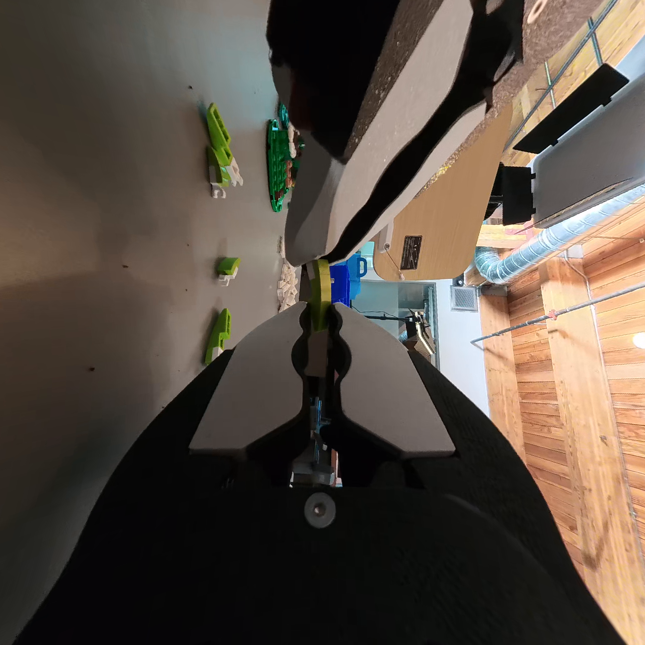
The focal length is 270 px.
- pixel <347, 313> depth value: 116 mm.
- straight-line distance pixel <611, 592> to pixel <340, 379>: 3845 mm.
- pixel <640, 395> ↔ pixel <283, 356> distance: 3572 mm.
